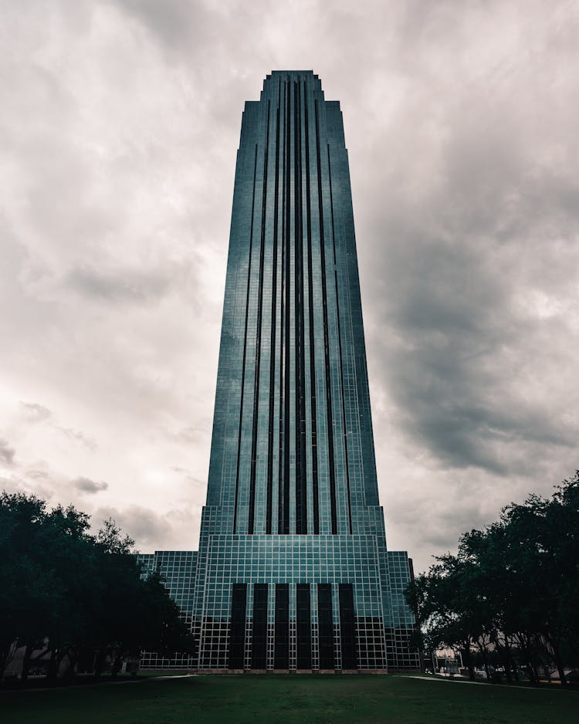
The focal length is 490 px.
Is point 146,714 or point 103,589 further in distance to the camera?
point 103,589

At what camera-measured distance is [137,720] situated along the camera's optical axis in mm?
28594

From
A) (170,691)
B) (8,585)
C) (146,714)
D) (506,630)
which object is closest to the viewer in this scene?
(146,714)

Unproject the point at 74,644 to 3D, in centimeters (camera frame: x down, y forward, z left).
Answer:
(3674, 6394, 2800)

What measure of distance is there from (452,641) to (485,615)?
26869 mm

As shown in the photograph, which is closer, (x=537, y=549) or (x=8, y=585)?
(x=8, y=585)

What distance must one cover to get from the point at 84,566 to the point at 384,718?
37195 millimetres

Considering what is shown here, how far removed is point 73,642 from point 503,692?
48.7 m

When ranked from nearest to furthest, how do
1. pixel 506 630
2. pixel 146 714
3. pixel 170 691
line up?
pixel 146 714 < pixel 170 691 < pixel 506 630

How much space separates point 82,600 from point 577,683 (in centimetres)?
6455

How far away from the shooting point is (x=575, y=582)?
4419 centimetres

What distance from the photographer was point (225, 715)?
31062 millimetres

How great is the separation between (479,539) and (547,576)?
22480mm

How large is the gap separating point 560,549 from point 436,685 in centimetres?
2824

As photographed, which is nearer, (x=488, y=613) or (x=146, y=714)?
(x=146, y=714)

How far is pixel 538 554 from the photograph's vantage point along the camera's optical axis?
51.1 meters

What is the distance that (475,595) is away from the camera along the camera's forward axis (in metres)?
58.8

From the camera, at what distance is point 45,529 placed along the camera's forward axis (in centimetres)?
5088

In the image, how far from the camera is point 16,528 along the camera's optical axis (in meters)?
49.3

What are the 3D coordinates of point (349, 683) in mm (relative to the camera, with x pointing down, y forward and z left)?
(45348, 69250, -8438)

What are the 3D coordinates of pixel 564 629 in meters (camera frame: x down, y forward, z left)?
(29.32, 53.81, -30.16)

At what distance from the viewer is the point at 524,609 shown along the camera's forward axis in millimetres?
50094

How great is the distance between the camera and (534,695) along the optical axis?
4447 cm
